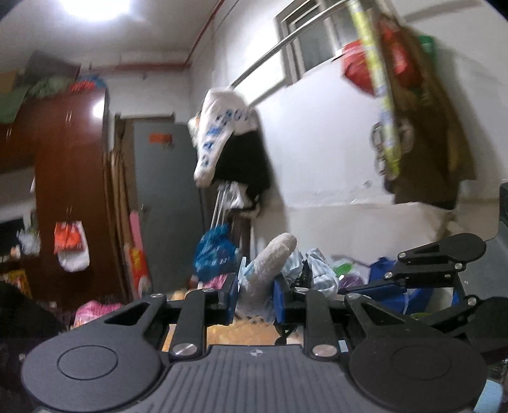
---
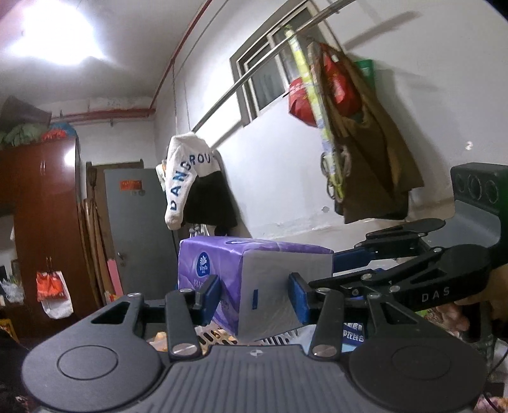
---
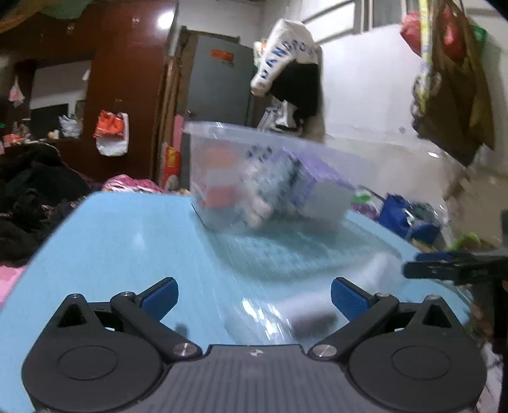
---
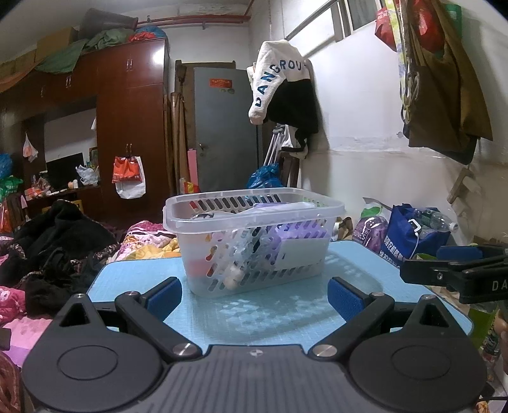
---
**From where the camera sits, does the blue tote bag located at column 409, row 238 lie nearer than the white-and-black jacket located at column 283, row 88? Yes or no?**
yes

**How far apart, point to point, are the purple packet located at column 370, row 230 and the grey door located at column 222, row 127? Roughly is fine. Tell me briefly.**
They're about 7ft apart.

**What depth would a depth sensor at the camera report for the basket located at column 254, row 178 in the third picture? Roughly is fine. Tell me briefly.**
1ft, roughly.

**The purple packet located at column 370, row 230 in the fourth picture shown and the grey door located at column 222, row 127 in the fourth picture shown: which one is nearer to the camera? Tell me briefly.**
The purple packet, it seems.

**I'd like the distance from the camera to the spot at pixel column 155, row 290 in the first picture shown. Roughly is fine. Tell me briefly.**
About 8ft.

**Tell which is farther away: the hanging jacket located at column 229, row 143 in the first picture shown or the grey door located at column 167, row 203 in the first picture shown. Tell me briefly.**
That would be the grey door.

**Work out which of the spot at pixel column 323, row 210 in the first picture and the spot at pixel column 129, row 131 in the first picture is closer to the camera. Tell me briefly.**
the spot at pixel column 323, row 210 in the first picture

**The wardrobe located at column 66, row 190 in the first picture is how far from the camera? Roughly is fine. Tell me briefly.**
It's about 6ft away.

